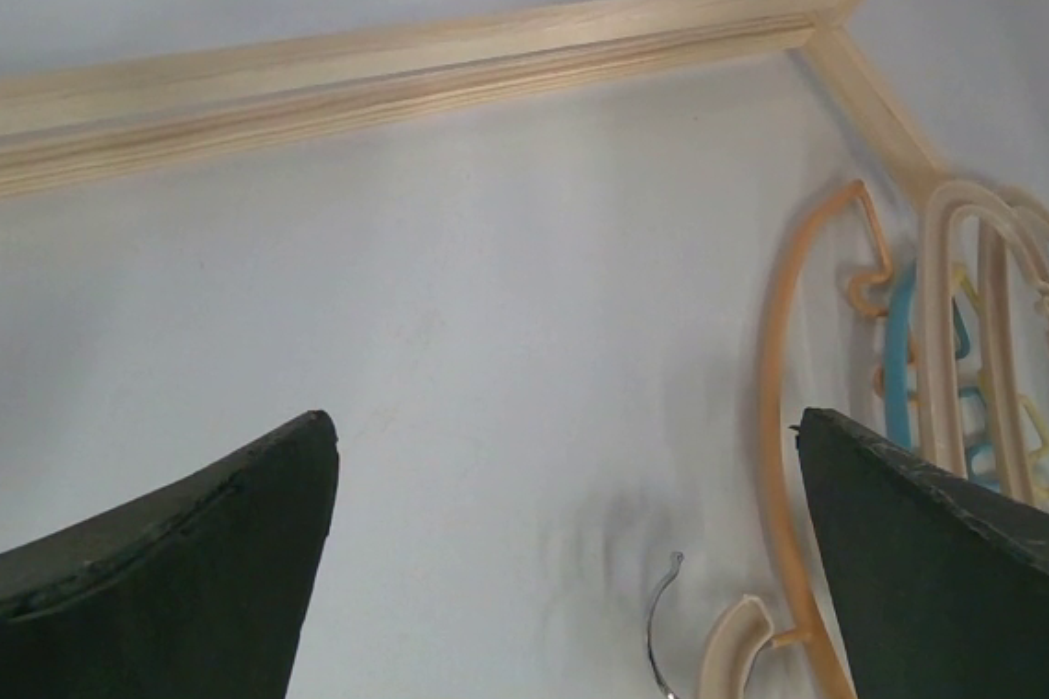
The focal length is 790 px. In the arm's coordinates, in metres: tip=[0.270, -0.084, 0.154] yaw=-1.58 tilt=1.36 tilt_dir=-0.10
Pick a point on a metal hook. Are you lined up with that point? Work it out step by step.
Metal hook: at (678, 558)
Spot straight below the gripper: (411, 559)
Offset right in the picture ≈ 0.098 m
Offset up in the picture ≈ 0.005 m
Picture right, in the arm's axes = (cos(yaw), sin(yaw)) = (cos(-1.58), sin(-1.58)) = (-0.009, -1.000)
Picture up, in the arm's axes = (-sin(yaw), cos(yaw)) = (1.000, -0.009)
Move = offset right * picture right + offset up * picture up = 0.098 * (-0.009, -1.000) + 0.005 * (1.000, -0.009) = (0.004, -0.098) m
Target = tip + move = (0.270, -0.084) + (0.004, -0.098) = (0.274, -0.182) m
Distance to move = sqrt(0.004^2 + (-0.098)^2) = 0.098 m
Lined up (within 0.02 m)? 0.098 >= 0.02, so no
